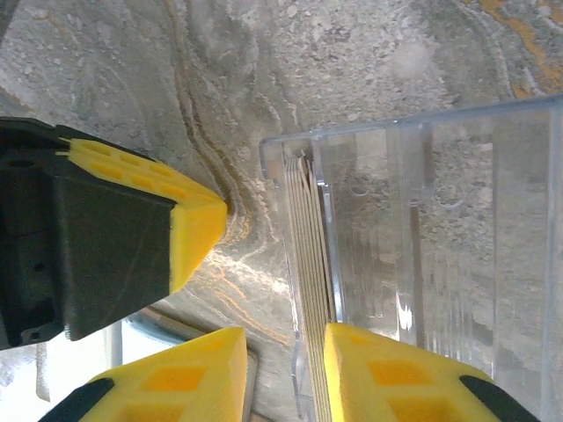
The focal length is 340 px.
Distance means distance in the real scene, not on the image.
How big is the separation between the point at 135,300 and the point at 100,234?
28 mm

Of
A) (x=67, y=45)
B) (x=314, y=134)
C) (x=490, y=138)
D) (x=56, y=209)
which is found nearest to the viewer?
(x=56, y=209)

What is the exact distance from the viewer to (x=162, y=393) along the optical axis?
6.0 cm

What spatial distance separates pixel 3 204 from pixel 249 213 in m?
0.088

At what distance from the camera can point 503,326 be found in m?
0.129

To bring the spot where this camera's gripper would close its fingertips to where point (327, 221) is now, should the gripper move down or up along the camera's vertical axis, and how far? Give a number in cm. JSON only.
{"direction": "up", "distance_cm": 3.1}

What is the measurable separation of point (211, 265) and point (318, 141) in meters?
0.081

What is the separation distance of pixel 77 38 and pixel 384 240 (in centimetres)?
17.3

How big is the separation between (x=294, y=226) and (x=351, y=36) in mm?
76

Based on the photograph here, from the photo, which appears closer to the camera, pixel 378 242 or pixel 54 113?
pixel 378 242

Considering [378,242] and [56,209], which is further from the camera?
[378,242]

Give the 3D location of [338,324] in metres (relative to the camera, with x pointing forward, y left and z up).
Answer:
(0.089, -0.014, -0.029)

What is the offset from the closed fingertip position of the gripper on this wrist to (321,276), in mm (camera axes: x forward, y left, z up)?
(53, -15, 8)

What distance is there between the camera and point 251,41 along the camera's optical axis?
0.137m

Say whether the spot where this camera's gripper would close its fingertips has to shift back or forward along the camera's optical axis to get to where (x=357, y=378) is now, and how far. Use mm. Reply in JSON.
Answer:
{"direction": "back", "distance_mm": 30}

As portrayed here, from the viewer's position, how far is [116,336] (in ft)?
0.651

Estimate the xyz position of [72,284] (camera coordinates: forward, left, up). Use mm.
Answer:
(104, 64, -22)

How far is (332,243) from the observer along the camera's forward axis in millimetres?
145

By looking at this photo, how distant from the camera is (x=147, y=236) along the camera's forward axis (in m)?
0.111

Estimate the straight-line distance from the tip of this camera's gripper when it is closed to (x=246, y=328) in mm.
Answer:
85

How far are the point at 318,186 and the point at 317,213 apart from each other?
1.1cm

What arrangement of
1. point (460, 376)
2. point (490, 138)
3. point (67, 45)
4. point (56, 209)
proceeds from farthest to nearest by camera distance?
point (67, 45) → point (490, 138) → point (56, 209) → point (460, 376)

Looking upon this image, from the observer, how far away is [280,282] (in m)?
0.159

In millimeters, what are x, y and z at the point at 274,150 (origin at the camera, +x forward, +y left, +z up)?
(144, 3, 25)

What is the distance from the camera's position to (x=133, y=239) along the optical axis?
0.109 metres

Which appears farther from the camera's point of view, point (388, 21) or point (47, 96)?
point (47, 96)

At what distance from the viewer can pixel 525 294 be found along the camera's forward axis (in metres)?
0.124
